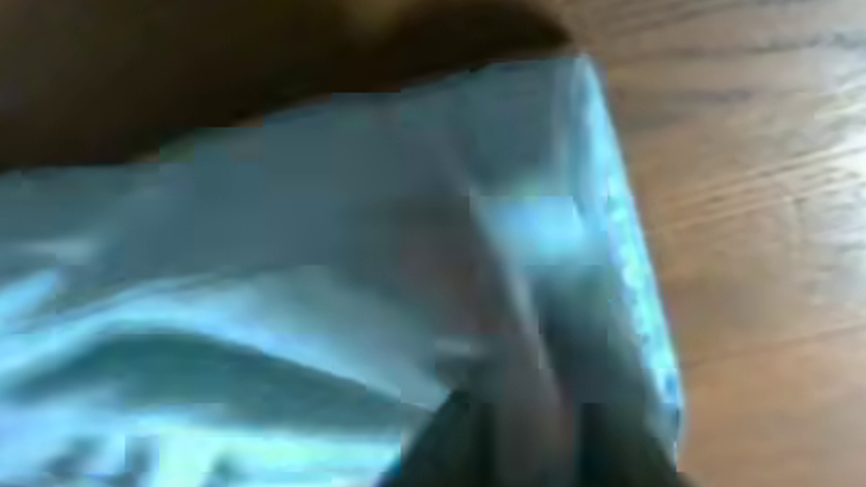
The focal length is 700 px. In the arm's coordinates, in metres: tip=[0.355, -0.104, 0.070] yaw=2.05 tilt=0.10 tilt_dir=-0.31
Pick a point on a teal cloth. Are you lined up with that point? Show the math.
Teal cloth: pixel (166, 332)
Going straight down, the gripper lands at: (557, 154)
Gap right in the picture ~ -0.100 m
Gap up in the picture ~ -0.049 m
Picture right, in the arm's axes = (cos(yaw), sin(yaw)) = (cos(2.05), sin(2.05)) = (-0.461, 0.887)
Picture up, in the arm's axes = (-sin(yaw), cos(yaw)) = (-0.887, -0.461)
Move = gap right * picture right + gap up * picture up = -0.100 * (-0.461, 0.887) + (-0.049) * (-0.887, -0.461) = (0.090, -0.066) m
Target = tip + move = (0.355, -0.104) + (0.090, -0.066) = (0.445, -0.170) m
Length of the move = sqrt(0.090**2 + (-0.066)**2) = 0.112 m
Lined up (within 0.02 m)? 0.112 >= 0.02, so no
